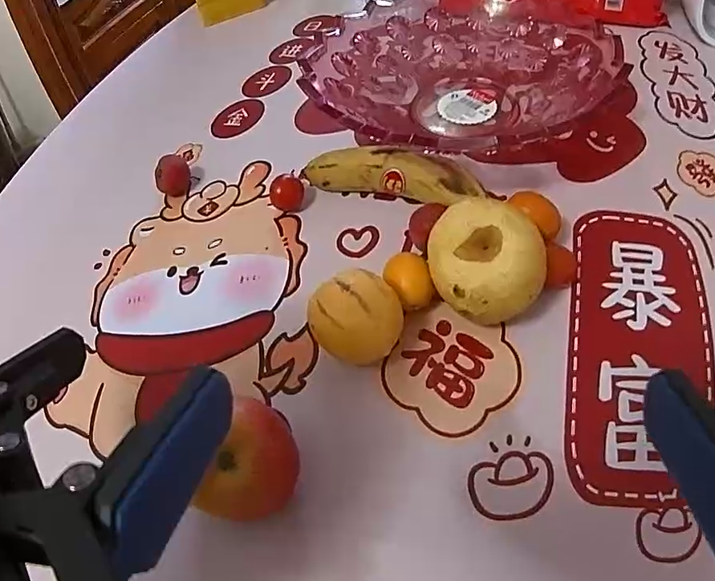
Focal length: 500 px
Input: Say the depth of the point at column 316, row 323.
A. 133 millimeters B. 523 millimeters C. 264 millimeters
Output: C
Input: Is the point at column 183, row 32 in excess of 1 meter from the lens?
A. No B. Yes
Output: A
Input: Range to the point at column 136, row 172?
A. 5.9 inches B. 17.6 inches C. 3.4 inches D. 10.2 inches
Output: B
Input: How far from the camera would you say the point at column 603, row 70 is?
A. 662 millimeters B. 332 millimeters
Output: B
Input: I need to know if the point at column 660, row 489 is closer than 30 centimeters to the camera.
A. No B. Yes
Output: B
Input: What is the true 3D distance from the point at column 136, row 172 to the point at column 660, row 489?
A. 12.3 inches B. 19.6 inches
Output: B
